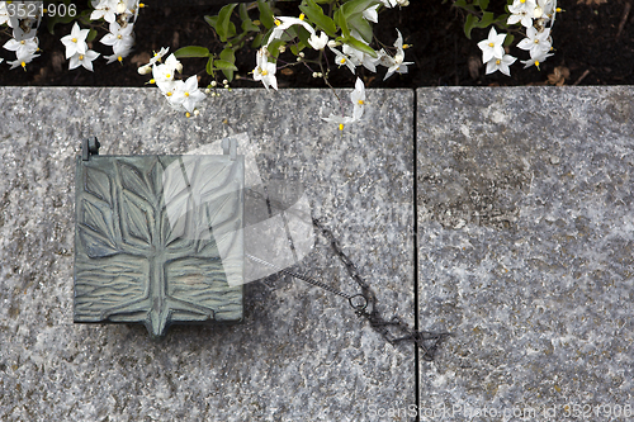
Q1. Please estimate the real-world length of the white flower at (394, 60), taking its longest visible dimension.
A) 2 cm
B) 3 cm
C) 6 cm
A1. B

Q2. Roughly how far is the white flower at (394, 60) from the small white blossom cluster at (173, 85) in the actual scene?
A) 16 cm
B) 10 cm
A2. A

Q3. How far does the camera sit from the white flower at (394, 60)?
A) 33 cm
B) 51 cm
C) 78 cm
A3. B

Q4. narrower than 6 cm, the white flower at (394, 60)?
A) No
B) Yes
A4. B

